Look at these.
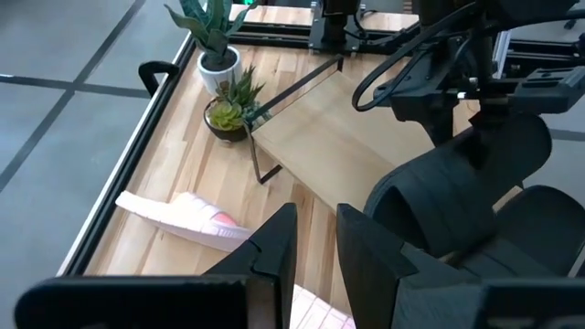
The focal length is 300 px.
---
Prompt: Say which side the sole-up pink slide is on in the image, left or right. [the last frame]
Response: Left.

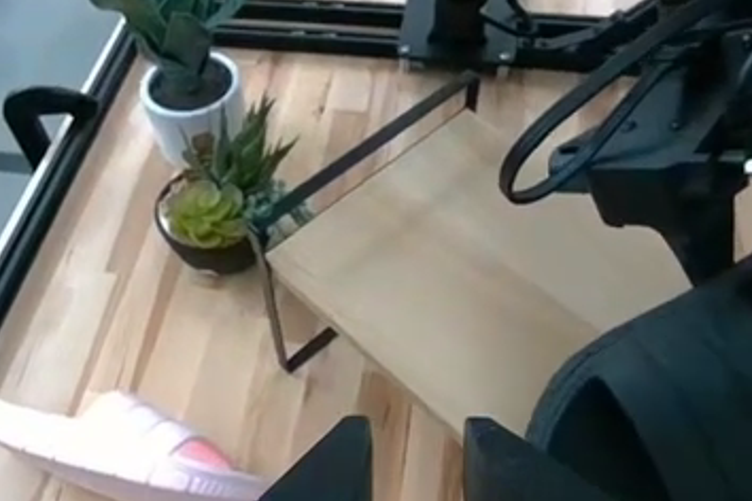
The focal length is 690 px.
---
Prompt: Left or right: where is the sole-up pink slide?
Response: Left.

